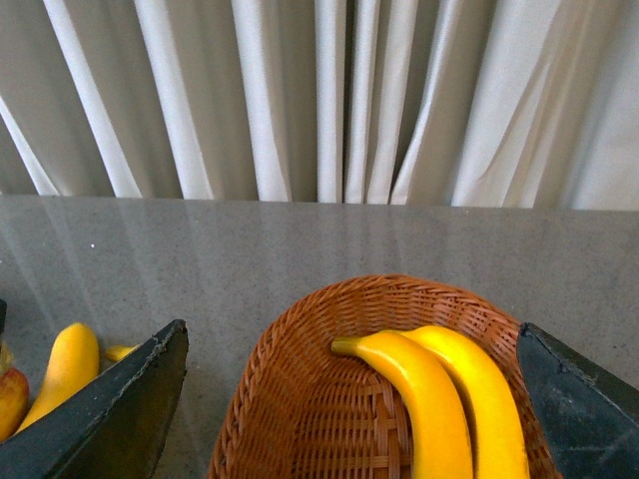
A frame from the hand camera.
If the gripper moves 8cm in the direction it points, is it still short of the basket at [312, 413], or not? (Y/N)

Y

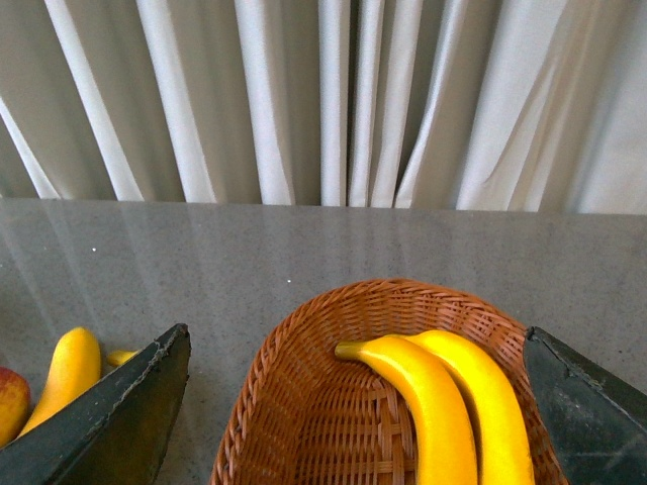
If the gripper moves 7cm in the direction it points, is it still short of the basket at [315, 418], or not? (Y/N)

Y

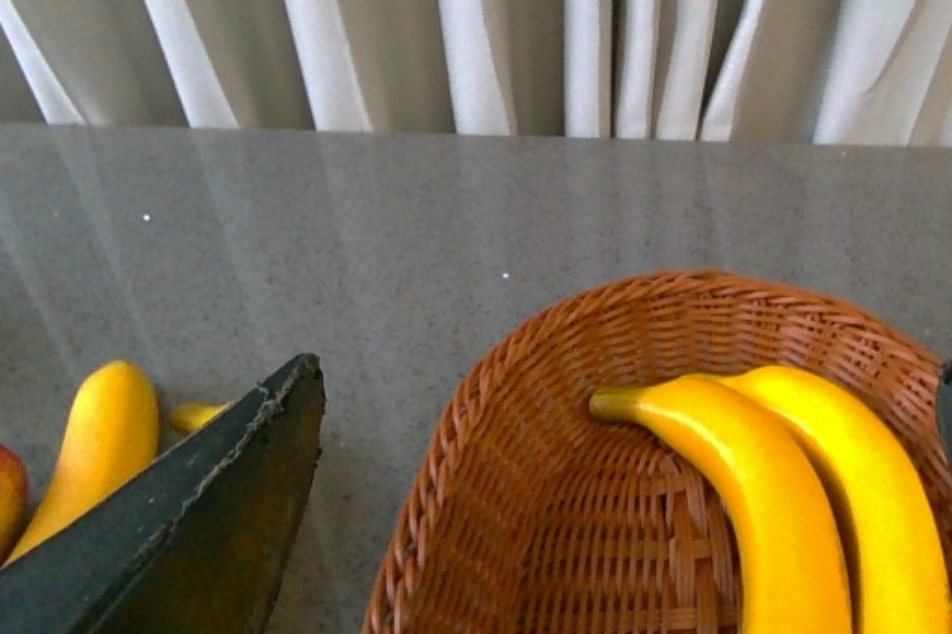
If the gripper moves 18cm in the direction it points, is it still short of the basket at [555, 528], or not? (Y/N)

N

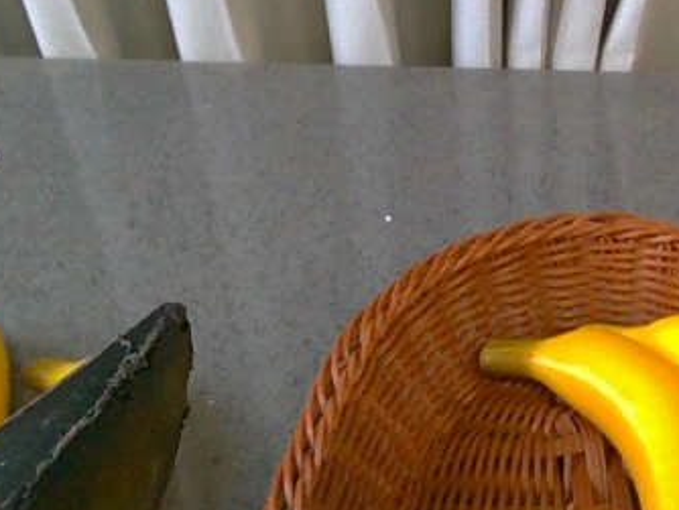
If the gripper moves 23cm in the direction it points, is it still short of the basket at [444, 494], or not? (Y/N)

N

